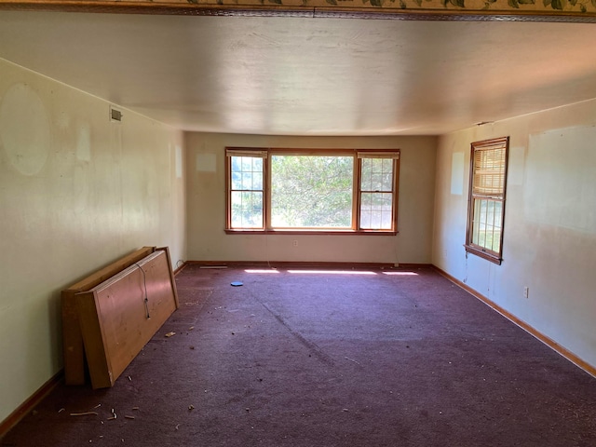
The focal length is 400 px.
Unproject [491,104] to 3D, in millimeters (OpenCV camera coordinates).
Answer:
(1809, -1111, 3705)

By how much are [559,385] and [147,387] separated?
3.18m

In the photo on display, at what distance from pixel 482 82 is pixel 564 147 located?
1483mm

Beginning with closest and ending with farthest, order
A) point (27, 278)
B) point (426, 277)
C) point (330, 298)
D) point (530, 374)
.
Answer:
point (27, 278) → point (530, 374) → point (330, 298) → point (426, 277)

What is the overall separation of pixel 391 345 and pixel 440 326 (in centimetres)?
85

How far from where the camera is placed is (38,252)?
277 centimetres

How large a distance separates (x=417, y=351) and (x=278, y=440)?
69.4 inches

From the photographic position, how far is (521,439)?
2445 mm

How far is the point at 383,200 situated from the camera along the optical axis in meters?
7.05

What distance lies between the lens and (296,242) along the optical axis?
707 cm

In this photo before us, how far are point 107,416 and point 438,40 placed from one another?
299 centimetres

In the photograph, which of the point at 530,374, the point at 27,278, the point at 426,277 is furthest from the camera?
the point at 426,277

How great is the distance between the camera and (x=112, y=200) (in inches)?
154

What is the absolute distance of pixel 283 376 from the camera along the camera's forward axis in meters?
3.16

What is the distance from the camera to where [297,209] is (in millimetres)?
7113

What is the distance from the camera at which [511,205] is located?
178 inches

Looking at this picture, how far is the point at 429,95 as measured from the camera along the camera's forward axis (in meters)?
3.26

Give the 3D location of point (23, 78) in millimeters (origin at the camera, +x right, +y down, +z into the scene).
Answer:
(-1794, -947, 2590)

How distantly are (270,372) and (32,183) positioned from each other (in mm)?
2237

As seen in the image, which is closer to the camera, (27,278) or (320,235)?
(27,278)

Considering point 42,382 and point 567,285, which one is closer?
point 42,382

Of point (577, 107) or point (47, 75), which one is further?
point (577, 107)

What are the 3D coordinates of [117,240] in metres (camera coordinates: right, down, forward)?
(-1.84, 0.18, 4.05)
